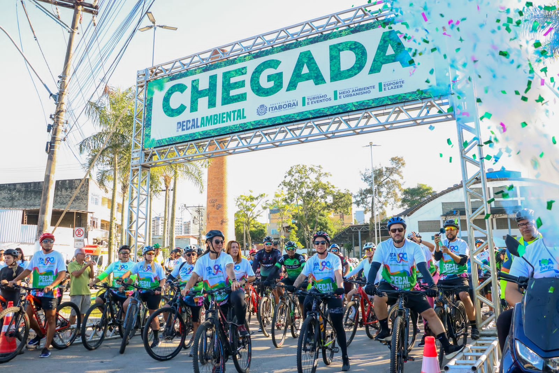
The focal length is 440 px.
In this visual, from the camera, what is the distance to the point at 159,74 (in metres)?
14.0

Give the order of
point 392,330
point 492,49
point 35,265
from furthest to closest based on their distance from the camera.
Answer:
point 35,265
point 392,330
point 492,49

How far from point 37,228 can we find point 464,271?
10824 millimetres

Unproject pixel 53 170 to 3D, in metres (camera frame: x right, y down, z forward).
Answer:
(-6.56, -0.45, 12.75)

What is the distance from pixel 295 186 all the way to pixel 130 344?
109 ft

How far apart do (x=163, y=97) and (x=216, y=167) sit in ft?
36.4

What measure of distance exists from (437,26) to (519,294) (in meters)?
2.86

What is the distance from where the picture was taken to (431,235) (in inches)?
1797

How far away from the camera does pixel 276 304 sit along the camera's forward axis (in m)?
10.3

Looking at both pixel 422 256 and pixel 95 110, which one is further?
pixel 95 110

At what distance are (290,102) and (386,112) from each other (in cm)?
252

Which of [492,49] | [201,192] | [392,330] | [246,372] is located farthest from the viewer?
[201,192]

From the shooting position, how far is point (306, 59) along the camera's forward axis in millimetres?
11398

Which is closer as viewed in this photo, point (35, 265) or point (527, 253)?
point (527, 253)

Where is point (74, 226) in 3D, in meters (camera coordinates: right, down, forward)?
(-18.68, 3.65, 40.09)

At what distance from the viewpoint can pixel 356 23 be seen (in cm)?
1090

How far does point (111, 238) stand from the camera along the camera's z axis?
933 inches

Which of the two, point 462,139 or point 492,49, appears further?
point 462,139

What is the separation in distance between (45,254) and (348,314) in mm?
5729

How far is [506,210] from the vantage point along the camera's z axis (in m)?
4.18

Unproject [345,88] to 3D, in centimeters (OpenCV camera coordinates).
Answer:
(162, -239, 1077)

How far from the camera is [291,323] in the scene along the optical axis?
29.1 ft

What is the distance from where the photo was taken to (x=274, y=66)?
11.9 meters
